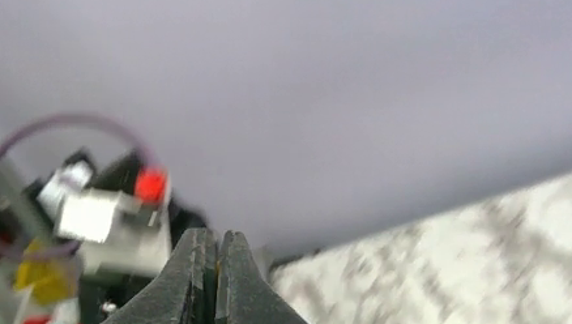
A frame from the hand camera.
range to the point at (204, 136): 82.9cm
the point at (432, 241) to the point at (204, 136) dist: 36.7cm
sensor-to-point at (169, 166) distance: 85.1cm
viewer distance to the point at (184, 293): 9.6cm
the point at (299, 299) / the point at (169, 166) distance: 27.8cm
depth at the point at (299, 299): 83.6cm
